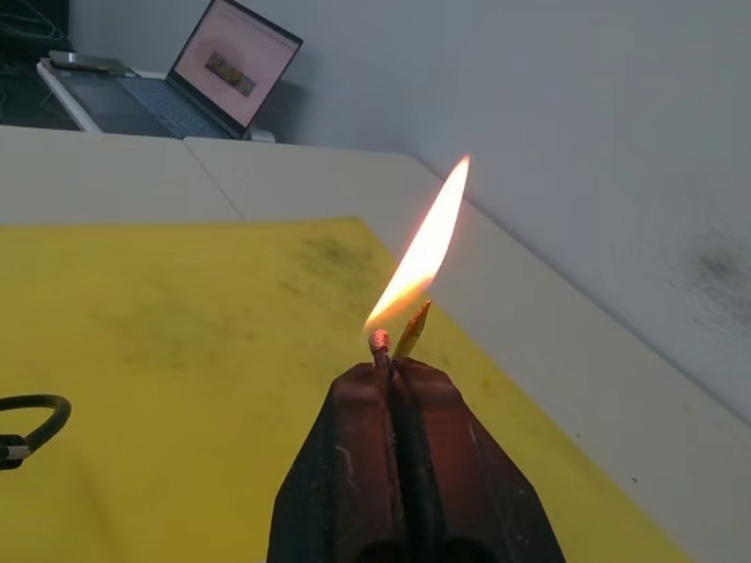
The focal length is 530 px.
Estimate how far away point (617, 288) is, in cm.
59.7
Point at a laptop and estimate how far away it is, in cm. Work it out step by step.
Pixel: (236, 54)
Edge pixels: (99, 125), (297, 38)
Span in the image = √((297 − 99)² + (125 − 38)²) = 216 px
Actual span ≈ 37.4 cm
Distance from the camera = focal length × actual span ÷ span in the image = 530 × 37.4 ÷ 216 = 91.8 cm
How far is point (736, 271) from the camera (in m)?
0.509
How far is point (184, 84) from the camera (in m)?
1.073
